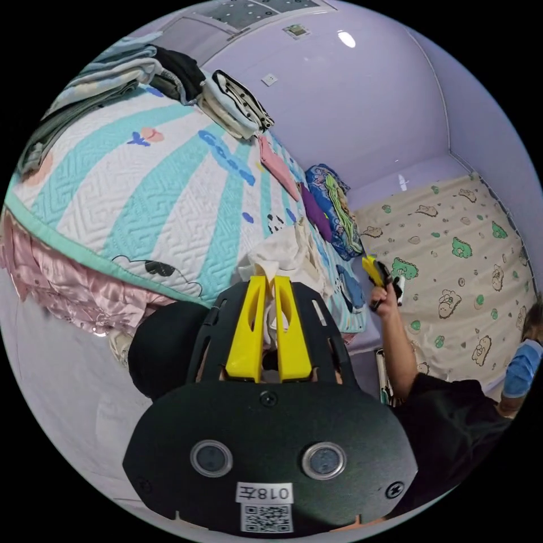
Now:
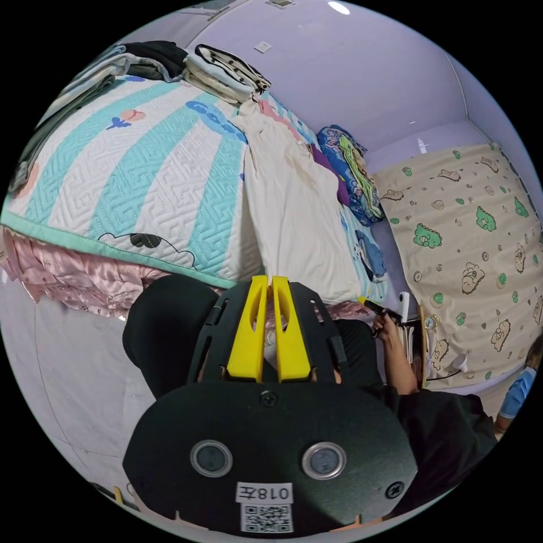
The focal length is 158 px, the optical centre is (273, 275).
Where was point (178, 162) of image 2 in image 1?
[193, 196]
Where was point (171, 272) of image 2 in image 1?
[176, 299]
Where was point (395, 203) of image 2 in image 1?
[374, 241]
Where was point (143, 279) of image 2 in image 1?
[149, 304]
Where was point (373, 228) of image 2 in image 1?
[352, 263]
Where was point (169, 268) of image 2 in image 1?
[175, 296]
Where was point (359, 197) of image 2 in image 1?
[341, 234]
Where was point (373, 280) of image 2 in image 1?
[352, 311]
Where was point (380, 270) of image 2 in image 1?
[359, 302]
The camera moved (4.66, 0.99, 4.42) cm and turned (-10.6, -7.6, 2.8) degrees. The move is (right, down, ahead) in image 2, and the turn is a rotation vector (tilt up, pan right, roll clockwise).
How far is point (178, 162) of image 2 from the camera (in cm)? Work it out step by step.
In image 1: (193, 196)
Lens distortion: too large to triangulate
Estimated depth ~ 24.5 cm
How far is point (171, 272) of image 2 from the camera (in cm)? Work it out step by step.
In image 1: (176, 299)
Lens distortion: too large to triangulate
Estimated depth ~ 27.4 cm
